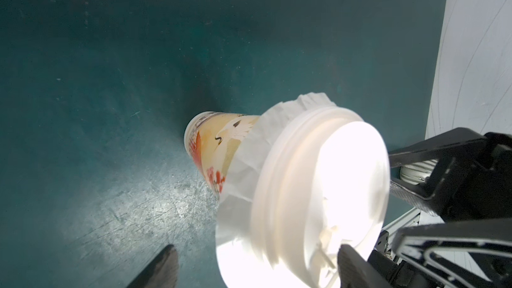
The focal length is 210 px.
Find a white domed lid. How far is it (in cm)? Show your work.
Pixel: (317, 193)
Opposite edges: (285, 269), (362, 120)
Size in the image = √((362 − 285)² + (269 − 120)²) = 168 px
True size ≈ 7.4 cm
Depth = focal length × true size / size in the image = 210 × 7.4 / 168 = 9.2 cm
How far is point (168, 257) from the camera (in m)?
0.089
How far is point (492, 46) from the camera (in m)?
0.464
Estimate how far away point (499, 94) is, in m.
0.467
